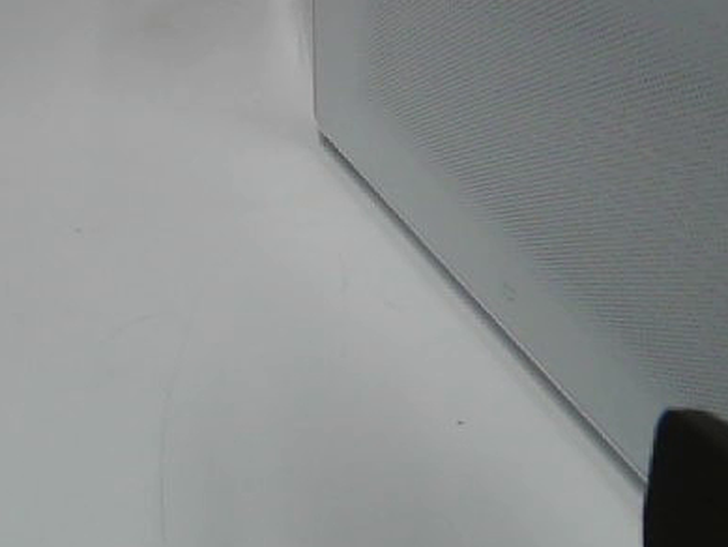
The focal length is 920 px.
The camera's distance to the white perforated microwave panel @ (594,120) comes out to 339 millimeters.
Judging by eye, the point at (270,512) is 398 millimeters from the camera.
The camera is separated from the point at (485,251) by 447 millimeters.
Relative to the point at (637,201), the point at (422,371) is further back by 114 millimeters.
